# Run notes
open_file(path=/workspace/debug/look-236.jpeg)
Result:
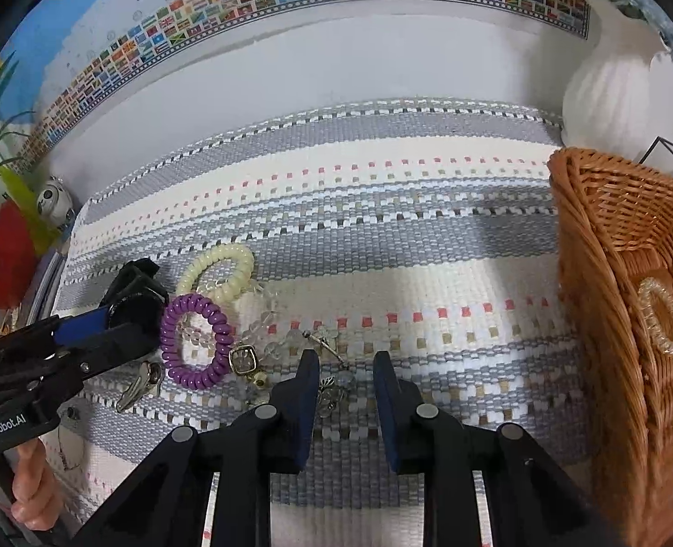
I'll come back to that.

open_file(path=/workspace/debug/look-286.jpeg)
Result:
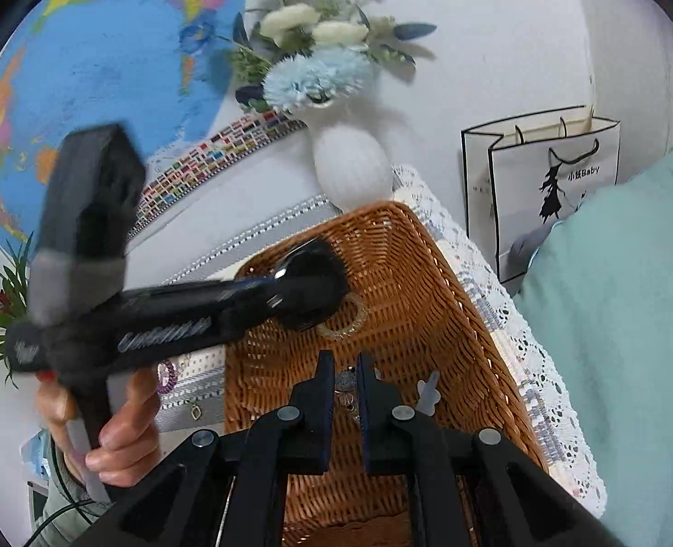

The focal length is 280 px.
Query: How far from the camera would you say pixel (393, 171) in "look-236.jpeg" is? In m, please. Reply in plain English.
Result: Pixel (393, 171) in "look-236.jpeg" lies at roughly 0.194 m from the camera.
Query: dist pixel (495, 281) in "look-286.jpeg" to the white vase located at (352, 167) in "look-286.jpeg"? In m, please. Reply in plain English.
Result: The distance of pixel (495, 281) in "look-286.jpeg" from the white vase located at (352, 167) in "look-286.jpeg" is about 0.196 m.
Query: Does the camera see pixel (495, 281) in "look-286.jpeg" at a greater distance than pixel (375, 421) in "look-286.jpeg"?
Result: Yep
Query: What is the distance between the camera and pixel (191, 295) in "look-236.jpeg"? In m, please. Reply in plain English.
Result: The range from the camera to pixel (191, 295) in "look-236.jpeg" is 0.137 m.
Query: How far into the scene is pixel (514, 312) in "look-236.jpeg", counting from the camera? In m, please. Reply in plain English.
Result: Pixel (514, 312) in "look-236.jpeg" sits 0.125 m from the camera.
